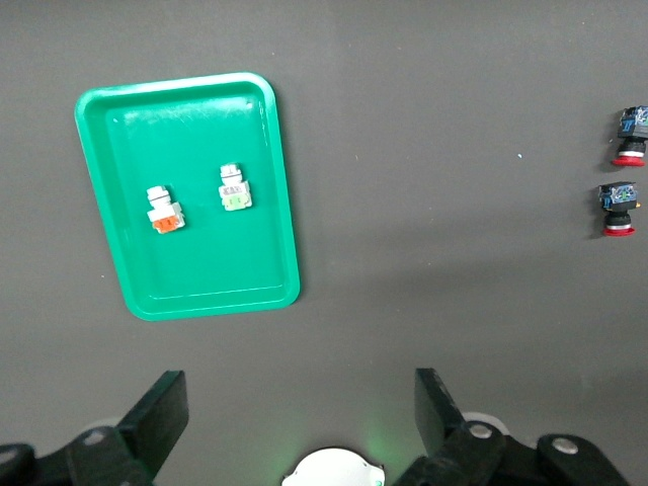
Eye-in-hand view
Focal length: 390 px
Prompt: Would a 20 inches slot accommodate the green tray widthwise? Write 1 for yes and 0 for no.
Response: 1

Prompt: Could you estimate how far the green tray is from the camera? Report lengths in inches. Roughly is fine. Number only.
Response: 21

